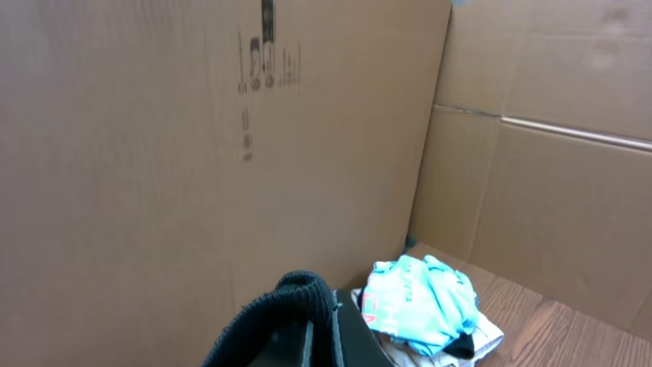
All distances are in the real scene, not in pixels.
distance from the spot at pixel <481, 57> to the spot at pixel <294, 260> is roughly 65.5 centimetres
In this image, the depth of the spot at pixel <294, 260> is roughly 66.9 centimetres.
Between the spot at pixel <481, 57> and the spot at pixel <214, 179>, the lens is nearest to the spot at pixel <214, 179>.
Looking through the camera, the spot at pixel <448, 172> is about 96.8 centimetres away.
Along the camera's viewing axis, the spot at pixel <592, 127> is 70.7 centimetres out.
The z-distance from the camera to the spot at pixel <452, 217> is 101.1 centimetres.
